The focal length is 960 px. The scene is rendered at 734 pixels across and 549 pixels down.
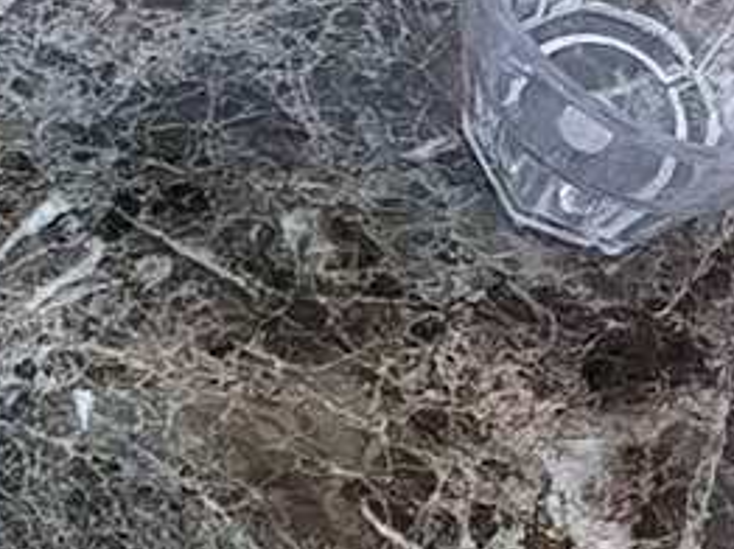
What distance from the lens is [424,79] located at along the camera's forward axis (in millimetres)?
236

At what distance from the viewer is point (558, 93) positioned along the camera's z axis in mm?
142

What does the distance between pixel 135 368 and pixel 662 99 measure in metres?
0.14

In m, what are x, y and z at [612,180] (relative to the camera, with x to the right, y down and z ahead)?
(0.043, -0.016, 0.163)

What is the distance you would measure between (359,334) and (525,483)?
0.05 metres

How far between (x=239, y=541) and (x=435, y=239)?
3.29 inches

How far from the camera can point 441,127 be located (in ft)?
0.77

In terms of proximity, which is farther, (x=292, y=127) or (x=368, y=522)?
(x=292, y=127)

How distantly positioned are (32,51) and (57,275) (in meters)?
0.06

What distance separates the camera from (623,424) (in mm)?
218

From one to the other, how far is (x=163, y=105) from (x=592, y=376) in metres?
0.12

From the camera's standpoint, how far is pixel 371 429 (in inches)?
8.54

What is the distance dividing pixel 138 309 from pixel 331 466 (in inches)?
2.31

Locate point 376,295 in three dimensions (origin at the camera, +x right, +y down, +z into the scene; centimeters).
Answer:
(0.2, 0.5, 22.4)

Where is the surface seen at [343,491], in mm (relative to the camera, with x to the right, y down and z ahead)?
(-5, 49, 214)

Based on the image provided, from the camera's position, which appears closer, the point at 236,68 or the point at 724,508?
the point at 724,508

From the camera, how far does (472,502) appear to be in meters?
0.21

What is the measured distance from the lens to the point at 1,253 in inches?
8.89

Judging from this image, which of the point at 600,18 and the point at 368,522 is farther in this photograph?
the point at 600,18

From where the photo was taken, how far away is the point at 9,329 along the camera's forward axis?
0.22 m

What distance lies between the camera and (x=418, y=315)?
0.731 ft
